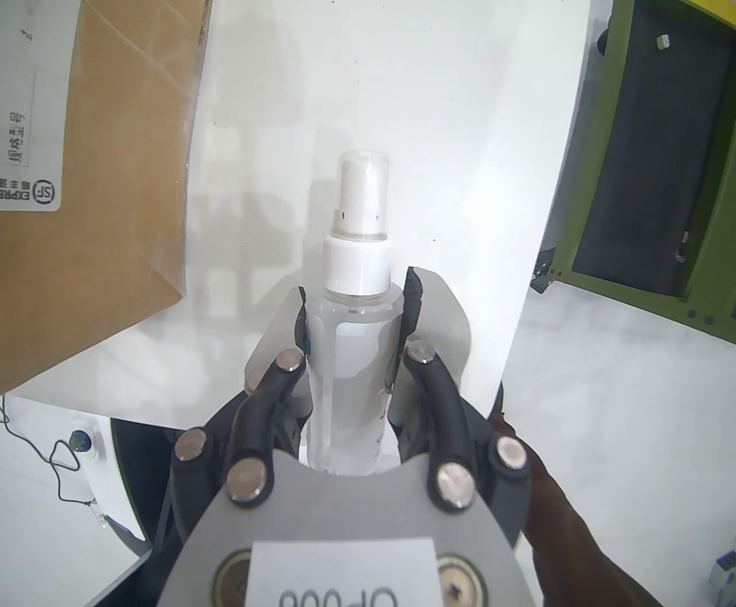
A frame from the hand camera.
1. The spot at pixel (247, 440) and the spot at pixel (108, 423): which one is nearer to the camera?
The spot at pixel (247, 440)
2. From the camera, how far is the spot at pixel (648, 238)? Round it.
0.61 metres
3. between the spot at pixel (302, 28) and the spot at pixel (136, 495) which is further from camera
The spot at pixel (136, 495)
4. between the spot at pixel (330, 203) and the spot at pixel (126, 535) which is further from camera
The spot at pixel (126, 535)
5. Between the spot at pixel (247, 440) and the spot at pixel (648, 238), how far is it? Round it.
0.92 metres
